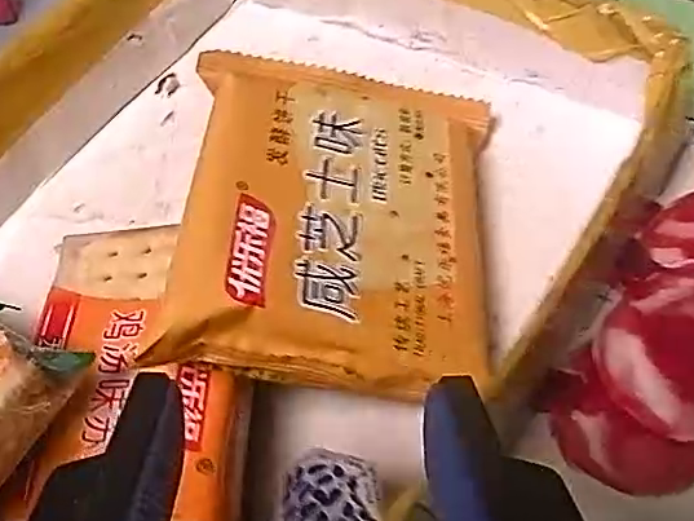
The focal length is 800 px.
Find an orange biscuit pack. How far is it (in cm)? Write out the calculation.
Pixel: (327, 260)
Endpoints: (187, 208), (481, 259)
Apparent span = √((481 − 187)² + (259 − 208)²) = 298 px
True span ≈ 6.8 cm
Depth = focal length × true span / apparent span = 800 × 6.8 / 298 = 18.3 cm
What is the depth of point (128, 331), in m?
0.181
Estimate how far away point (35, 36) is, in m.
0.253
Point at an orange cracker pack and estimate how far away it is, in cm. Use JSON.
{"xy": [113, 278], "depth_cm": 19.4}
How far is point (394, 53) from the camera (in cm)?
26.0
